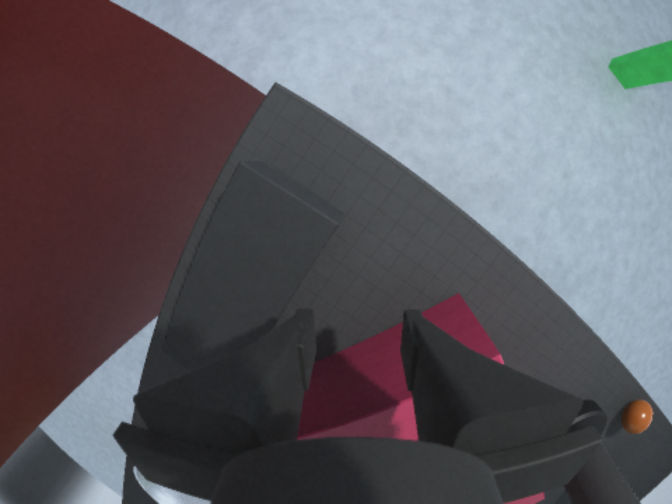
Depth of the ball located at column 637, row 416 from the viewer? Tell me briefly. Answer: Somewhere near 16.3 centimetres.
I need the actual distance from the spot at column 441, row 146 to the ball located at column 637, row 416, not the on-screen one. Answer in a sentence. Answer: It comes to 97.9 centimetres.
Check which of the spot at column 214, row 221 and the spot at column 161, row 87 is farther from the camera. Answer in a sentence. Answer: The spot at column 161, row 87 is deeper.
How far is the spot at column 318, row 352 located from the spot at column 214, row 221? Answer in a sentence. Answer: They're about 10.6 centimetres apart.
